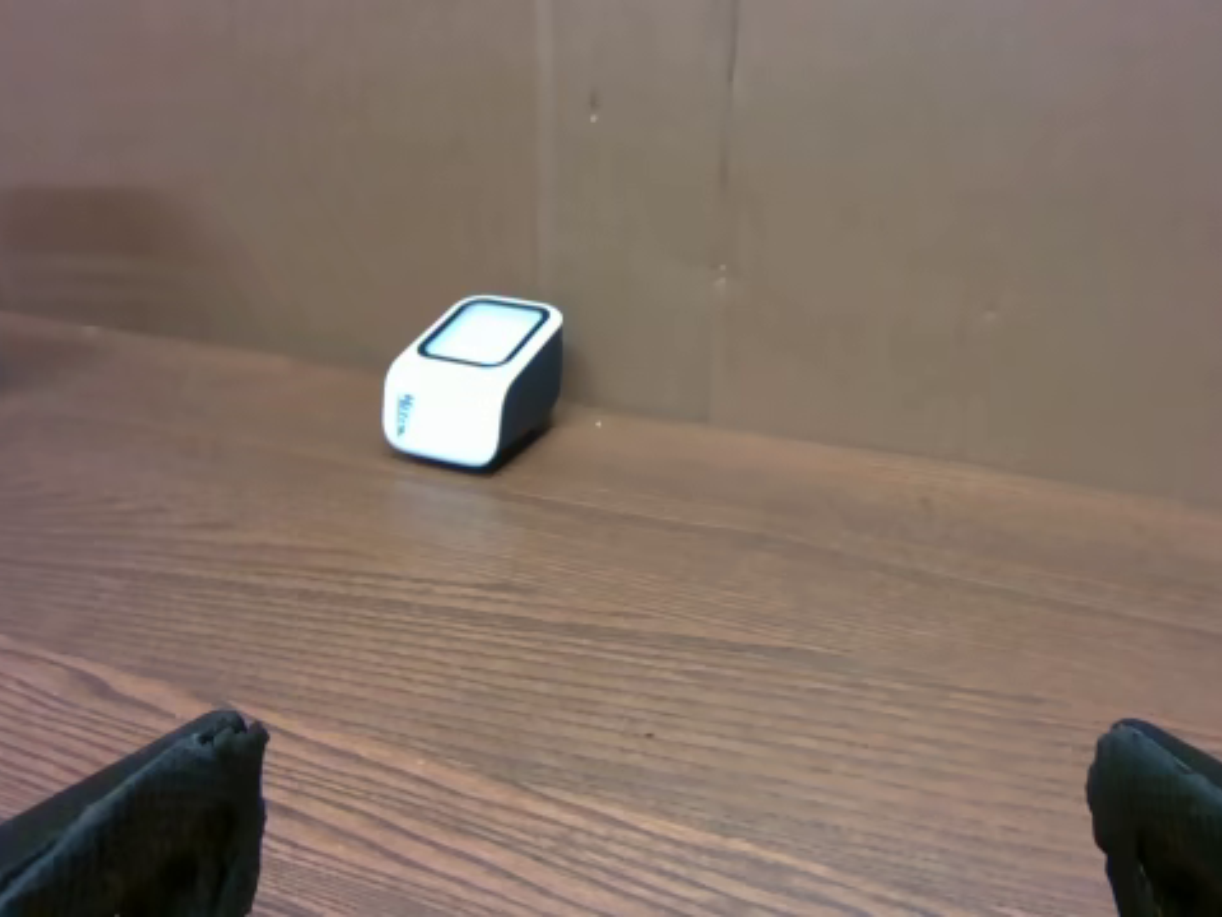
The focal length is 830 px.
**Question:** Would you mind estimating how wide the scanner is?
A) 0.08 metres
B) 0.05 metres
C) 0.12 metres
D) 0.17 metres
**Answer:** C) 0.12 metres

